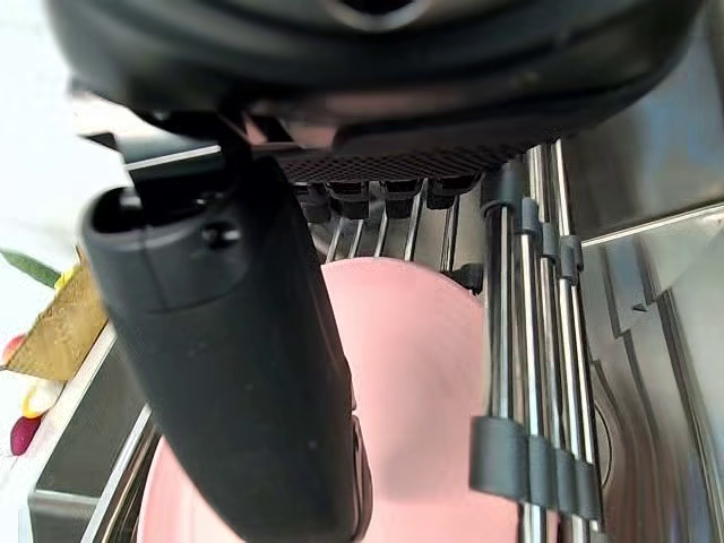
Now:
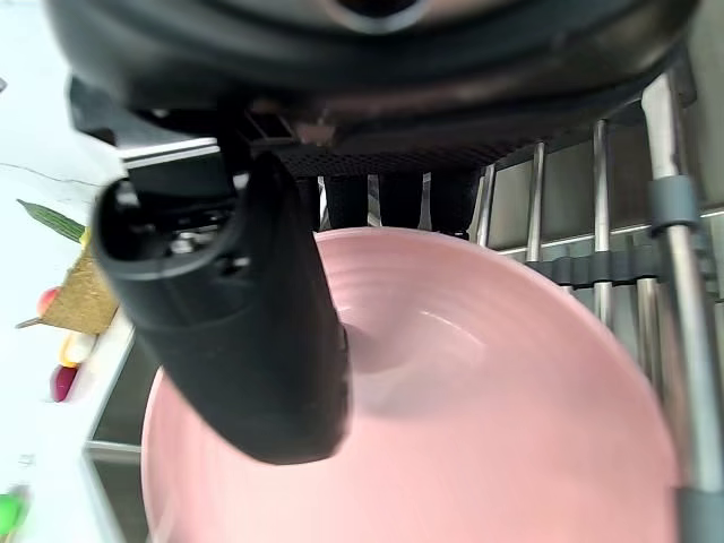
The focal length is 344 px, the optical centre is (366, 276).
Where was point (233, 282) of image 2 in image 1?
on the gripper
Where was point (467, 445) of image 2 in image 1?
hidden
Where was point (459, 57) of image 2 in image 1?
on the gripper
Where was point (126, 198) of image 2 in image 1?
on the gripper
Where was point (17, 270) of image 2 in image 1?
out of view
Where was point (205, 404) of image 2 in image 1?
on the gripper
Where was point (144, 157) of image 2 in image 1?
on the gripper
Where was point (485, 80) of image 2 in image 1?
on the gripper
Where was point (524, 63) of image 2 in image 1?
on the gripper
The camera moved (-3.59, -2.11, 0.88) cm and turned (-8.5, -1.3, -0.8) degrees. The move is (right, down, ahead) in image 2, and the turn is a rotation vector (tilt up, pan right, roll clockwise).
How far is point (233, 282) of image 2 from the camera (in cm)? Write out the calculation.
In image 1: it moves with the camera, so can't triangulate
Depth ≈ 4.7 cm
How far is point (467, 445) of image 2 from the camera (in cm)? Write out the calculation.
In image 1: hidden, so can't triangulate
Depth ≈ 13.6 cm
